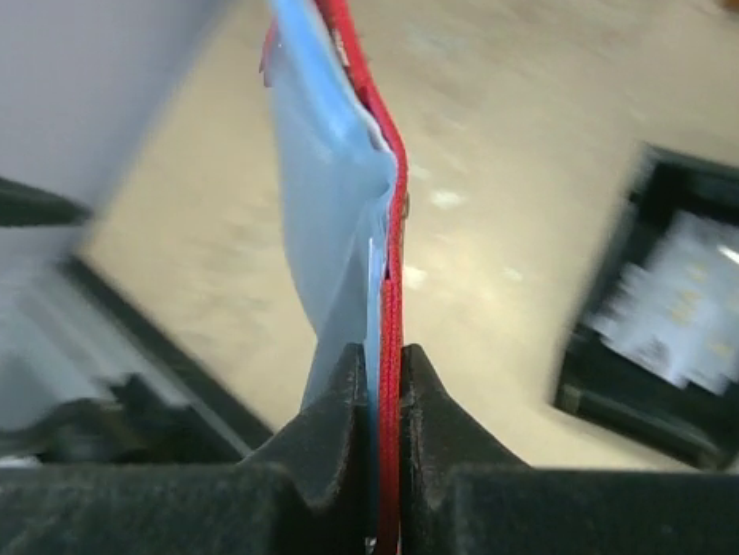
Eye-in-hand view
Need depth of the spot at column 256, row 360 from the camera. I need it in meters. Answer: 0.572
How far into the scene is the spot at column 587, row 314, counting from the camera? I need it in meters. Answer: 0.388
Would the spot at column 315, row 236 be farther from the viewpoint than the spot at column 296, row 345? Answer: No
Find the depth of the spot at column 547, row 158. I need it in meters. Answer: 0.494
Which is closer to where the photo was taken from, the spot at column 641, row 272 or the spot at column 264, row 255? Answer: spot at column 641, row 272
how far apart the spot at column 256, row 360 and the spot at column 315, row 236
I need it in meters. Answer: 0.426
